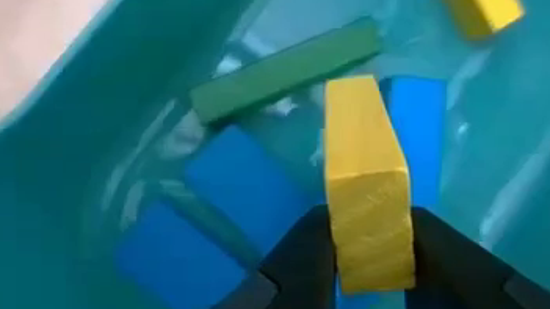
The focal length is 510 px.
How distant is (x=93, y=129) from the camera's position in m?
0.178

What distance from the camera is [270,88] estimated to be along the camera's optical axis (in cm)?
19.4

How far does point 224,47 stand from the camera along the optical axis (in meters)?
0.211

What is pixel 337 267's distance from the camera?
0.089 m

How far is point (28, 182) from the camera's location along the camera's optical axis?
0.531ft

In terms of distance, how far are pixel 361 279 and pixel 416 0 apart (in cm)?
16.3

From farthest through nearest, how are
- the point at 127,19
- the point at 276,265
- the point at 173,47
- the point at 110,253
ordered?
the point at 110,253, the point at 173,47, the point at 127,19, the point at 276,265

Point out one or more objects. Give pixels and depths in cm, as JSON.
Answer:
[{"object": "yellow block", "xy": [367, 192], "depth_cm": 8.5}, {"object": "green block", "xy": [284, 71], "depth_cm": 19.4}]

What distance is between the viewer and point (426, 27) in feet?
0.713

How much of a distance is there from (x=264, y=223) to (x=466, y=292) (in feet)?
0.462

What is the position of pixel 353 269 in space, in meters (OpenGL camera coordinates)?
(0.014, -0.020, -0.089)

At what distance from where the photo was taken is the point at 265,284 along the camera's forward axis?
7.1 centimetres

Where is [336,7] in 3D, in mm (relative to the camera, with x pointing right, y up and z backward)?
(26, 63, -214)

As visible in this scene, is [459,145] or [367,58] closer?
[367,58]

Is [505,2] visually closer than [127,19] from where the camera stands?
No

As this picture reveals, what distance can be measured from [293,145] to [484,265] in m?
0.143

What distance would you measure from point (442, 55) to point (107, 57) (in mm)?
141

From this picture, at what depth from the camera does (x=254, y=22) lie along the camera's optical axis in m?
0.212
